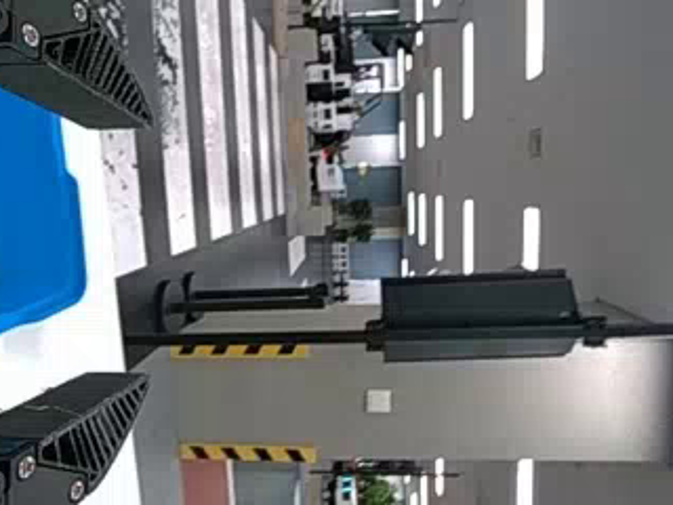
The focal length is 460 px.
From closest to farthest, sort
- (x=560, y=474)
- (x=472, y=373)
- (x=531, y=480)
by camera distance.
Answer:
(x=472, y=373), (x=560, y=474), (x=531, y=480)

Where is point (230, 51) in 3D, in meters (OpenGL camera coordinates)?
(-0.930, 1.757, -3.914)

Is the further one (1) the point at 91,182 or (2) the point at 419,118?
(2) the point at 419,118

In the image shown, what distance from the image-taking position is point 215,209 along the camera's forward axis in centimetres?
344.2

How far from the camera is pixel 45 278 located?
0.409 meters

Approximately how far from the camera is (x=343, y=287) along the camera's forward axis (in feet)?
39.777

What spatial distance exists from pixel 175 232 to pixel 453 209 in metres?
5.724

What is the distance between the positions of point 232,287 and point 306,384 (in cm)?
158.8

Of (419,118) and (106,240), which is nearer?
(106,240)

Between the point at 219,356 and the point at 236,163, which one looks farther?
the point at 236,163

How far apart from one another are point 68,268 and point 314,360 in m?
2.161

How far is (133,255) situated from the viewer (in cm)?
216.7

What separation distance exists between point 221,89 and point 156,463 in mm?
2782

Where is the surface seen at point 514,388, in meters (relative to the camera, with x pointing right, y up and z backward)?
(0.941, -0.723, -2.462)

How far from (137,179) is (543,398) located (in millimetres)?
2390

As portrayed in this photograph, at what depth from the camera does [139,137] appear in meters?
2.259

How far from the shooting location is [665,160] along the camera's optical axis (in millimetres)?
2503

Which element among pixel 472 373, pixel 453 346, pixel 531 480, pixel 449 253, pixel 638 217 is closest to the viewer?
pixel 453 346

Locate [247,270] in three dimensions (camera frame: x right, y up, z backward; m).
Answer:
(-0.870, -0.174, -4.380)

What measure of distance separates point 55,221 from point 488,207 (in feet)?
18.827

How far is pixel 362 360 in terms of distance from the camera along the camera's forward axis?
2479 millimetres

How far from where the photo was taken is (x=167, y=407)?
8.095ft

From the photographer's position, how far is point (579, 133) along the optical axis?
3.460 meters
